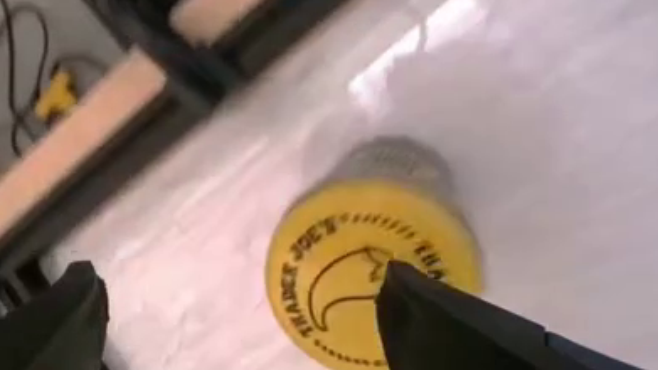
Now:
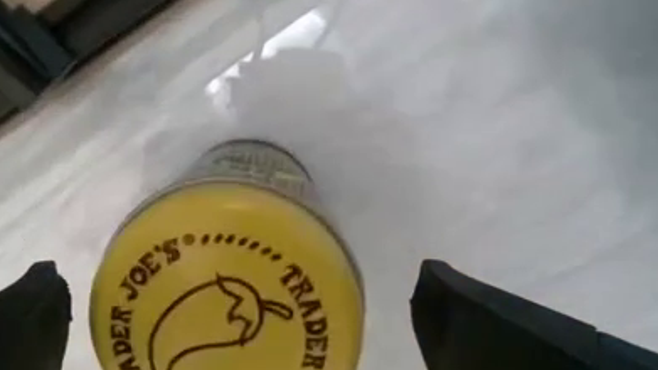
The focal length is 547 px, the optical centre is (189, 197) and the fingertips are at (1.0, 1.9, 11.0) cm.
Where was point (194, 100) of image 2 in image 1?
[350, 99]
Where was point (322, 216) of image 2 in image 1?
[449, 202]
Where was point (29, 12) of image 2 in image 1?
[207, 41]
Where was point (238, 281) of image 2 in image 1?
[381, 250]
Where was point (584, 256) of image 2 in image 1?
out of view
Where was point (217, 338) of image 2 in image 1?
[362, 292]
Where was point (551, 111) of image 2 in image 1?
out of view
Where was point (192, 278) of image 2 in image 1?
[345, 246]
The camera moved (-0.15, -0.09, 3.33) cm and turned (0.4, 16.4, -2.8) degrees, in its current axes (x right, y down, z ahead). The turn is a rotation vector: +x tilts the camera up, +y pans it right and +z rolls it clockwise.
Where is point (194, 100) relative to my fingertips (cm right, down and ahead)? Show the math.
Same point in image 1: (350, 99)
Lens distortion: small, but the shift is too small to rely on once the turn is undone
Depth by eye: about 18.7 cm
Right of the camera = (x - centre x) * depth / focal length = (194 - 189) * 18.7 / 547 = 0.2 cm
Down from the camera = (y - centre y) * depth / focal length = (100 - 197) * 18.7 / 547 = -3.3 cm
Offset = (right, down, depth) - fingertips = (0.2, -3.3, 18.7) - (1.0, 1.9, 11.0) = (-0.8, -5.2, 7.7) cm
Between the fingers? no
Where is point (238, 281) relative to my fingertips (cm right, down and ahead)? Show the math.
Same point in image 1: (381, 250)
Lens distortion: small
Corrected for the turn = (381, 250) rotated by (-0.4, -16.4, 2.8) degrees = (215, 256)
Parallax in y = 256 - 281 = -25 px
Pixels from centre = 256 - 197 = 59 px
Depth = (focal length * move down - pixels from centre * move ahead) / parallax = (547 * (-0.09) - 59 * 3.33) / (-25) = (-49.23 - 196.47) / (-25) = -245.7 / (-25) = 9.8 cm
Right of the camera = (x - centre x) * depth / focal length = (238 - 189) * 9.8 / 547 = 0.9 cm
Down from the camera = (y - centre y) * depth / focal length = (281 - 197) * 9.8 / 547 = 1.5 cm
Offset = (right, down, depth) - fingertips = (0.9, 1.5, 9.8) - (1.0, 1.9, 11.0) = (-0.1, -0.4, -1.2) cm
Between the fingers? yes
